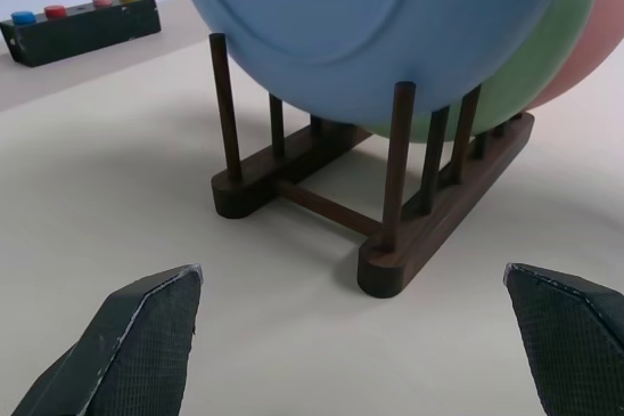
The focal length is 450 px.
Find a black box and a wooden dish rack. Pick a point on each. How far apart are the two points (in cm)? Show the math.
Black box: pixel (82, 26), depth ≈ 51.5 cm
Wooden dish rack: pixel (395, 194), depth ≈ 20.0 cm
Offset across the image ≈ 37.8 cm
Depth offset = 51.5 − 20.0 = 31.5 cm
Distance = √(offset across the image² + depth offset²) = √(37.8² + 31.5²) = 49.2 cm
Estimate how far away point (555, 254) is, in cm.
24.0
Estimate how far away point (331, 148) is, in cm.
31.5
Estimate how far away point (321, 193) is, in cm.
28.8
